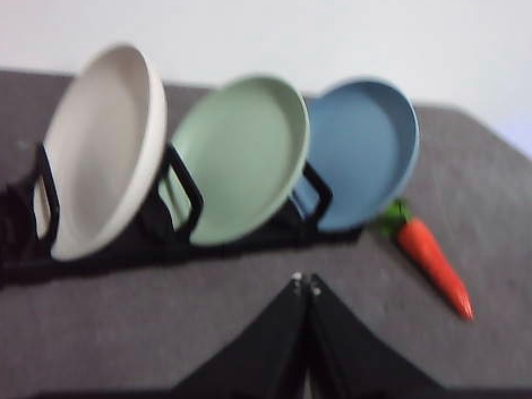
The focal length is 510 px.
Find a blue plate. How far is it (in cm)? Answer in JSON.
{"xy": [363, 125], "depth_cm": 63.6}
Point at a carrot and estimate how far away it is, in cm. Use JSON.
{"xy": [414, 238], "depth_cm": 64.0}
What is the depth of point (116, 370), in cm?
40.4
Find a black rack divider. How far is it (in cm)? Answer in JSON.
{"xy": [15, 255], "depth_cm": 43.9}
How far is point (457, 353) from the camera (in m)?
0.544
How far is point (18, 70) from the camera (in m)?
0.726
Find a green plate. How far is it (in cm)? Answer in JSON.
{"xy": [241, 141], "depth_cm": 56.8}
